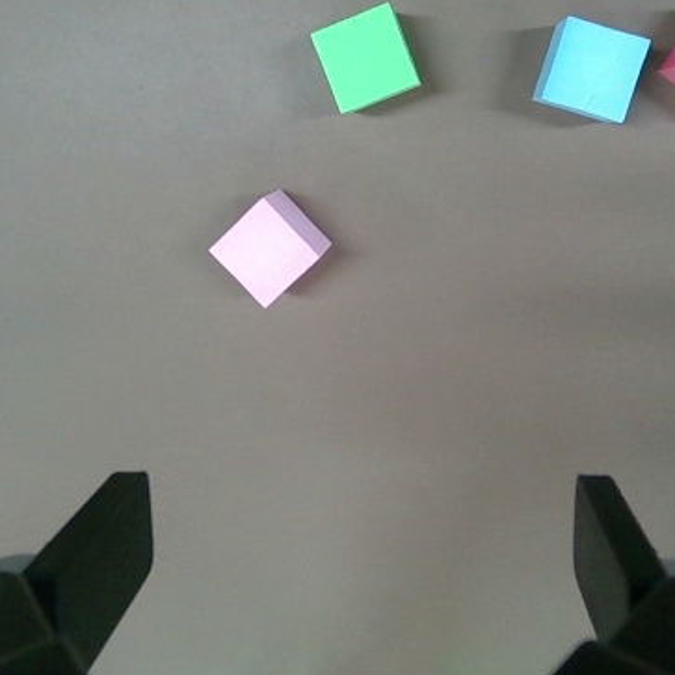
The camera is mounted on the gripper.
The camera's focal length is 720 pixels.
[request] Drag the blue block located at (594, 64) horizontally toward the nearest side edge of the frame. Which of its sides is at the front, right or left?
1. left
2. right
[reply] 2.
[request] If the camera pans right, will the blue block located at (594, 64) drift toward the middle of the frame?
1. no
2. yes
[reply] 2.
